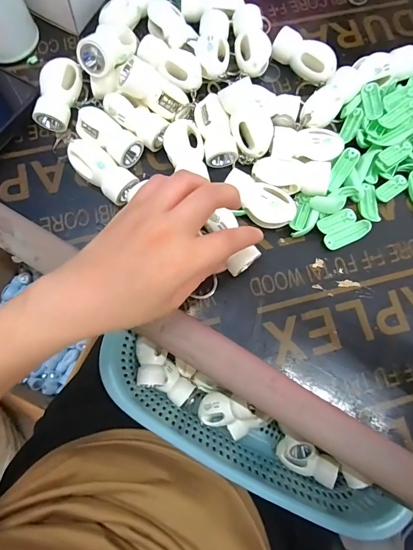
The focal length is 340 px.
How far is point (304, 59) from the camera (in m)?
0.333
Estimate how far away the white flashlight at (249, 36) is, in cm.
34.8
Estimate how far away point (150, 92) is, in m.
0.289
